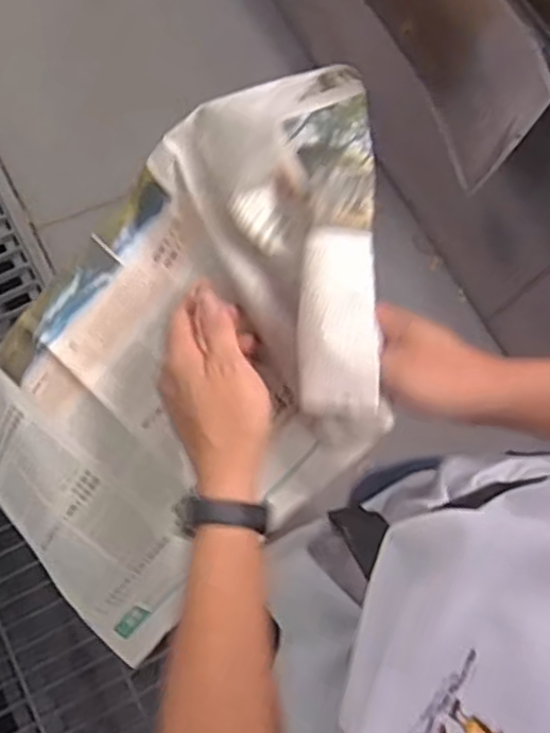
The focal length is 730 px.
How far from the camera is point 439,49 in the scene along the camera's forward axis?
117.1cm

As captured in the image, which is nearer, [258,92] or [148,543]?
[258,92]

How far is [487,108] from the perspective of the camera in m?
1.11

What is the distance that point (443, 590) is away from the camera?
346 millimetres

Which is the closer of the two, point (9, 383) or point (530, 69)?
point (9, 383)

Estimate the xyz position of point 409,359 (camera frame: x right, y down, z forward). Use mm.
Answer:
(83, -5, 474)

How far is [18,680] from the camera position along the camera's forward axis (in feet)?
3.97

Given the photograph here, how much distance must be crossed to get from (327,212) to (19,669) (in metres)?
1.08

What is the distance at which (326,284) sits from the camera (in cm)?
46.8

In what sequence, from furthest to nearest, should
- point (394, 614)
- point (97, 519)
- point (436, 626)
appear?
point (97, 519), point (394, 614), point (436, 626)

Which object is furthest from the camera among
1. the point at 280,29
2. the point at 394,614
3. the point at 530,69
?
the point at 280,29

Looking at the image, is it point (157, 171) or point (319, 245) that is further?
point (157, 171)

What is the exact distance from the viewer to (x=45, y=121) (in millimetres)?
1541

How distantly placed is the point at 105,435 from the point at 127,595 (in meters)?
0.15

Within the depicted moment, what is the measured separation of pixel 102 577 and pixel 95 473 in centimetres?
9.7

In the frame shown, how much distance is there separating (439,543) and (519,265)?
110.0 centimetres

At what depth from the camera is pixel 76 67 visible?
155.1 cm

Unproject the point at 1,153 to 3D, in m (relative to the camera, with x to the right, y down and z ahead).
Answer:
(-0.580, -0.452, 1.500)

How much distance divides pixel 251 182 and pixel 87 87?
1.24 metres

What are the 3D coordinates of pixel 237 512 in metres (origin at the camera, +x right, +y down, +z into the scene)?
(-0.024, 0.088, 0.438)

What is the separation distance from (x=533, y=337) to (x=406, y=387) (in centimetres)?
88.0

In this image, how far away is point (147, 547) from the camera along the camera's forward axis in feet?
2.00

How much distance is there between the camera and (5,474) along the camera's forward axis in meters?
0.64
